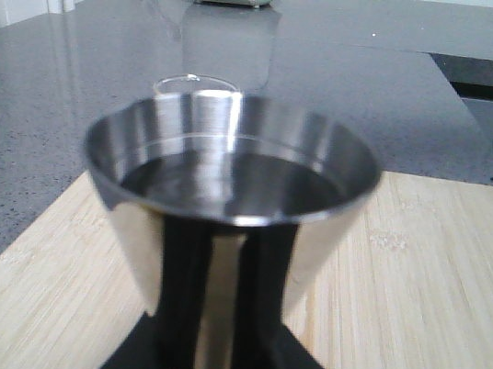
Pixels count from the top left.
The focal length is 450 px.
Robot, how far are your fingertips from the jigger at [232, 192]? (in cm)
Something like 4.1 cm.
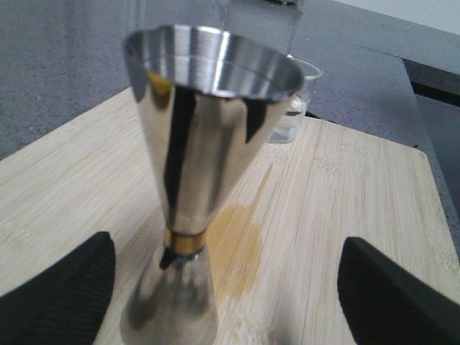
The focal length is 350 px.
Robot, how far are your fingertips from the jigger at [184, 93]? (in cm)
Something like 6.5 cm.
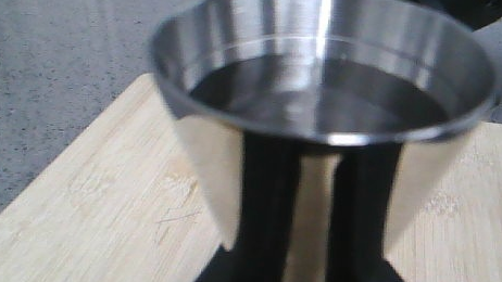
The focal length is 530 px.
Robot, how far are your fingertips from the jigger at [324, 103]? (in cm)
Something like 4.1 cm.
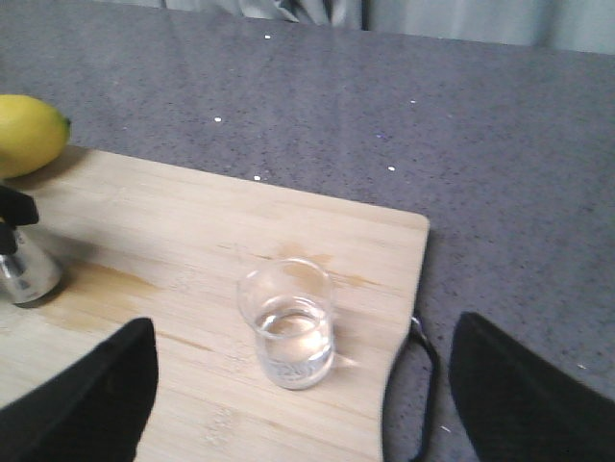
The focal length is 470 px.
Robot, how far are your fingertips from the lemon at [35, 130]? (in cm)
Something like 34.7 cm.
